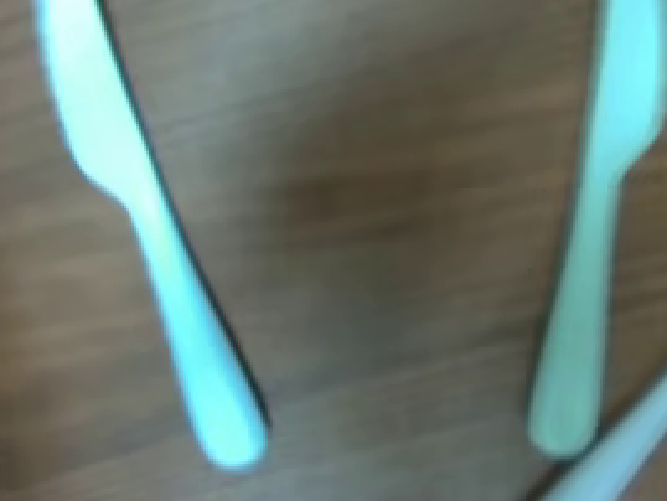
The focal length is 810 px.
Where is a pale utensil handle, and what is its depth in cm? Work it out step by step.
Pixel: (214, 385)
Edges: (151, 194), (242, 467)
Size in pixels = sqrt((242 - 151)^2 + (467 - 194)^2) = 288 px
True size ≈ 10.0 cm
Depth = focal length * true size / size in pixels = 810 * 10.0 / 288 = 28.1 cm
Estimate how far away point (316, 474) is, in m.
0.280
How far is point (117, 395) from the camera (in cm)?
27.4
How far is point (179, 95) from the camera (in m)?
0.258
